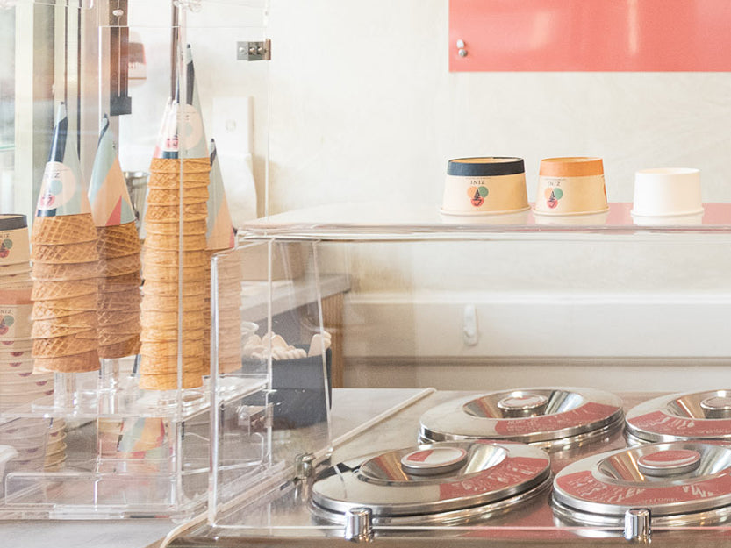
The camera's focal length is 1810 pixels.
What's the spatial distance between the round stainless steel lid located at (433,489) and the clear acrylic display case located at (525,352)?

0.24 m

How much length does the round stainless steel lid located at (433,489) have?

0.21 m

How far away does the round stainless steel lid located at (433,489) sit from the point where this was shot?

1.60 m

